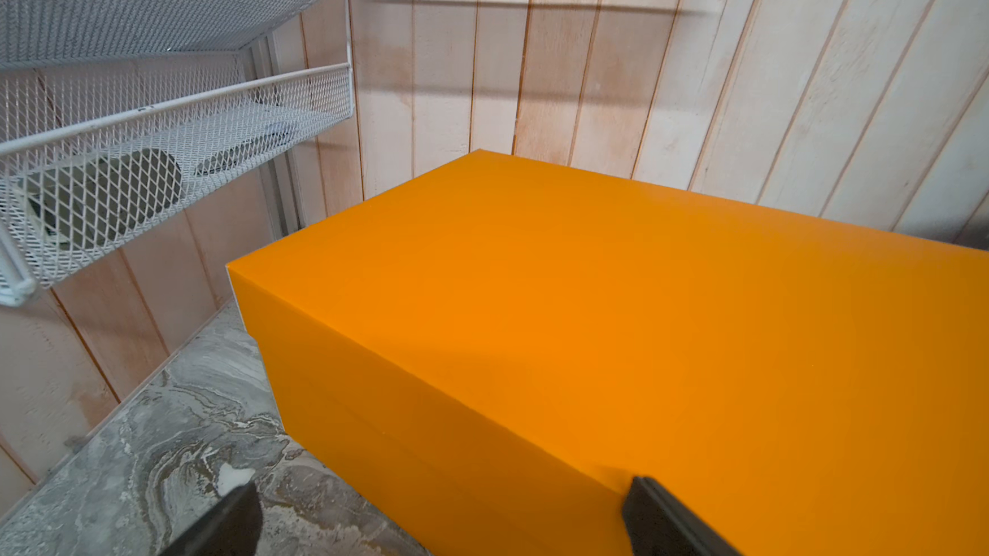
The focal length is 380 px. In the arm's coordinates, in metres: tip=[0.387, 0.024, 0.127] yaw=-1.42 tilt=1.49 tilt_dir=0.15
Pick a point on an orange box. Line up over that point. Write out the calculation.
Orange box: at (530, 331)
Where the gripper would land: (446, 495)
Gap right in the picture ≈ 0.031 m
Gap up in the picture ≈ 0.055 m
Picture right, in the arm's axes = (cos(yaw), sin(yaw)) = (cos(-1.42), sin(-1.42)) = (0.150, -0.989)
Picture up, in the arm's axes = (-sin(yaw), cos(yaw)) = (0.989, 0.150)
Move = gap right × picture right + gap up × picture up = 0.031 × (0.150, -0.989) + 0.055 × (0.989, 0.150) = (0.059, -0.022) m
New position = tip + move = (0.387, 0.024) + (0.059, -0.022) = (0.446, 0.002) m
Length of the move = √(0.059² + (-0.022)²) = 0.063 m
Lined up before the move (within 0.02 m)? 0.063 ≥ 0.02, so no
